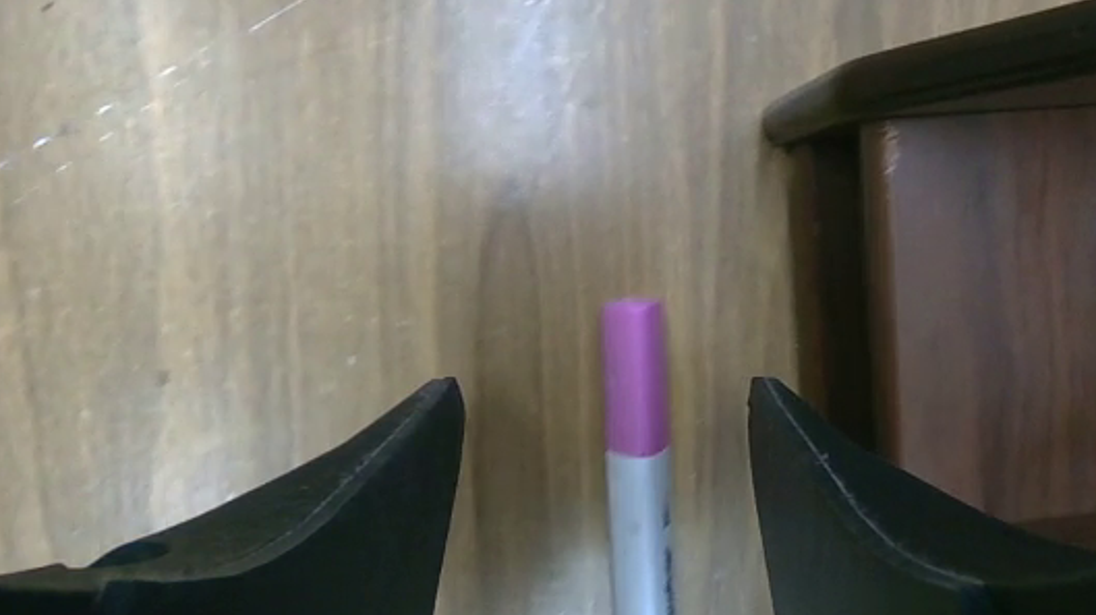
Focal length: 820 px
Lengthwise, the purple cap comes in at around 0.031 metres.
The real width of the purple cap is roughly 0.012 metres.
